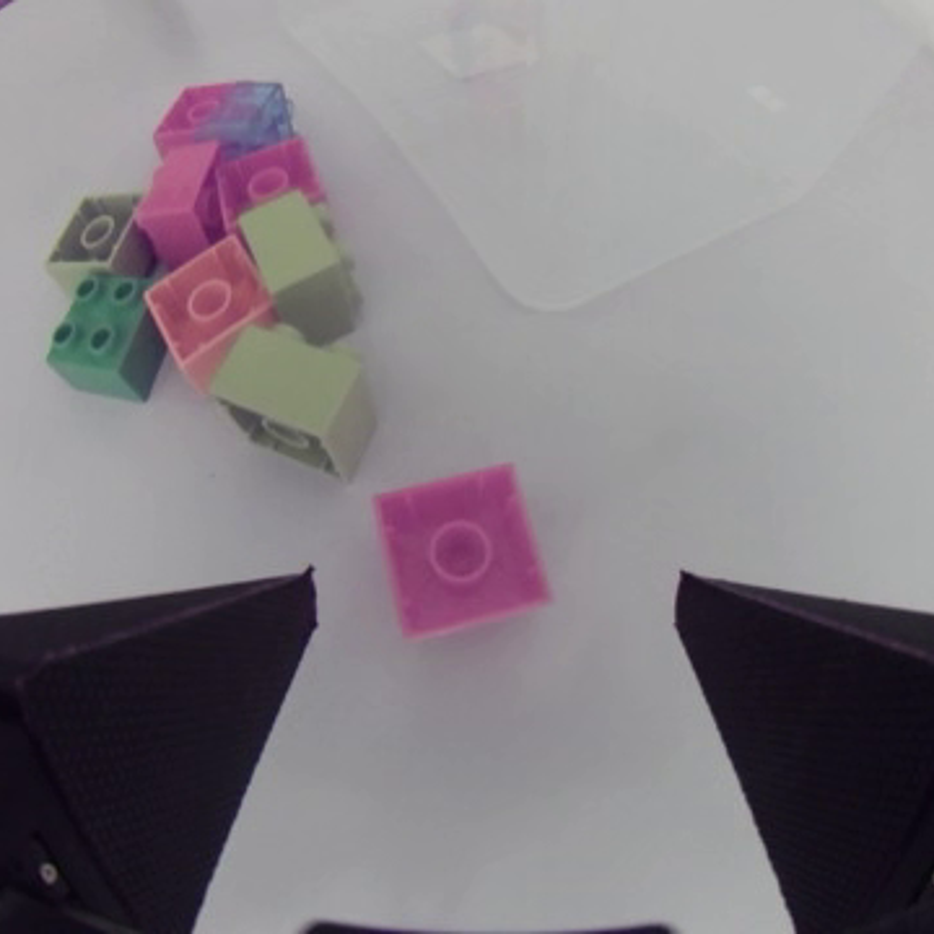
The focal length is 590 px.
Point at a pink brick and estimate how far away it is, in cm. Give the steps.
Location: (460, 548)
Edges: (389, 569), (530, 534)
Apparent span = √((530 - 389)² + (569 - 534)²) = 145 px
Actual span ≈ 3.1 cm
Distance from the camera = focal length · actual span / apparent span = 590 · 3.1 / 145 = 12.6 cm
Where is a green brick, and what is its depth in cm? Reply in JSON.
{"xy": [107, 341], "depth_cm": 13.8}
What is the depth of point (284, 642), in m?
0.088
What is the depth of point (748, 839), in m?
0.118
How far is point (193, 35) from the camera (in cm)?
23.4
